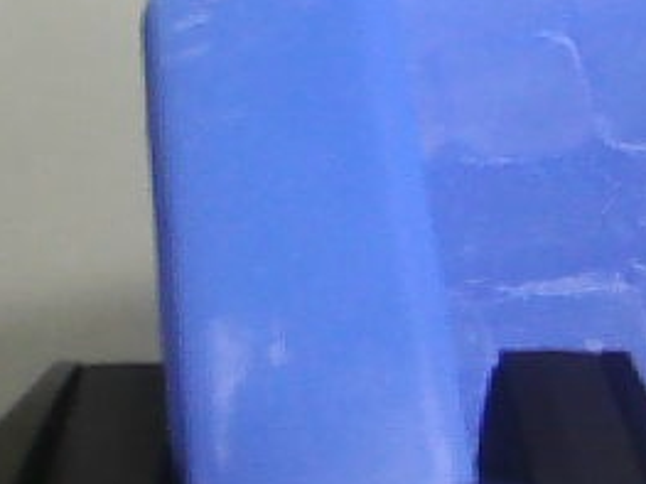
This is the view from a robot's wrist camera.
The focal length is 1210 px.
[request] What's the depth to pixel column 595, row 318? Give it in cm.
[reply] 28.3 centimeters or so.
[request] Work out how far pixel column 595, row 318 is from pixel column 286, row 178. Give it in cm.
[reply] About 19.3 centimeters apart.
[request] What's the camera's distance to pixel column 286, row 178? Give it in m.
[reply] 0.104 meters, roughly.
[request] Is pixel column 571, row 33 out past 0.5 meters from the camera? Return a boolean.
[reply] false
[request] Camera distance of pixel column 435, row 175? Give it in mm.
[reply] It's 294 millimeters away.
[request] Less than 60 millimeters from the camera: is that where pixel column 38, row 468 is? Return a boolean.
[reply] false
